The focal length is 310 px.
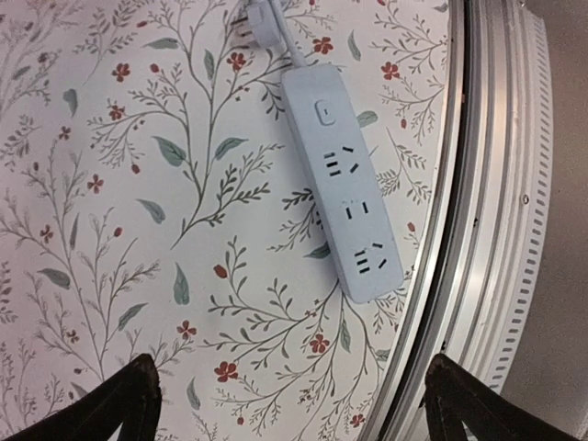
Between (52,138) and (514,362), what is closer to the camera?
(52,138)

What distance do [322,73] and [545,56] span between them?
1.109 feet

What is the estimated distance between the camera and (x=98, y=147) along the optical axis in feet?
0.69

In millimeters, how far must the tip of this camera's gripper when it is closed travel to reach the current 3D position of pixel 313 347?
151

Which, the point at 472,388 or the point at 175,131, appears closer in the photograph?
the point at 472,388

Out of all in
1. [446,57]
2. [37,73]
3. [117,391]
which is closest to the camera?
[117,391]

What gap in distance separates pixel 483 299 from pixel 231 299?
0.23 metres

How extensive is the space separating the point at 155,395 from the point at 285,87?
195 millimetres

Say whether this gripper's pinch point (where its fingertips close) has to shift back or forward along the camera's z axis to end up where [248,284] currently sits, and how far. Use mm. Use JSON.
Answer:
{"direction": "forward", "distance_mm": 134}

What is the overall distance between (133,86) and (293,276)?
0.20 metres

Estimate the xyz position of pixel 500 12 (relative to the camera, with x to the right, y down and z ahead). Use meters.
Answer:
(0.258, -0.252, 0.271)

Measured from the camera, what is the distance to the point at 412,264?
0.25 meters

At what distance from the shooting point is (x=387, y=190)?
0.24 metres

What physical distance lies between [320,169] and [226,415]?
0.697 ft

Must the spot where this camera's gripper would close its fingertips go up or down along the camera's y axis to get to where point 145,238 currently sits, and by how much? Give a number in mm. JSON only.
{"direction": "up", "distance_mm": 36}

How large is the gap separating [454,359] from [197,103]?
32.3cm

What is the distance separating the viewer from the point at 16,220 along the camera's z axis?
0.644 feet

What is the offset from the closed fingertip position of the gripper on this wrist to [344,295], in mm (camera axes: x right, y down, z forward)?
(41, 10, 145)

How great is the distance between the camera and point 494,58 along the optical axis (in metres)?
0.27

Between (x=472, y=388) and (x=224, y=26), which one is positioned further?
(x=224, y=26)

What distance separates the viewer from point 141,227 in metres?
0.21

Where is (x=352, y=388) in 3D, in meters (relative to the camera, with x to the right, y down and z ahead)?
(0.052, 0.148, 0.239)

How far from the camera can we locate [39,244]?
200mm

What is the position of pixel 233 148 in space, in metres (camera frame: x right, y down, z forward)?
(-0.043, -0.050, 0.225)

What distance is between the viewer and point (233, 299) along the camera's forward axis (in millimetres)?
225

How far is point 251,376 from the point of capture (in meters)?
0.23

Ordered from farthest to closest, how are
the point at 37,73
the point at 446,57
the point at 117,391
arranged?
the point at 446,57, the point at 37,73, the point at 117,391
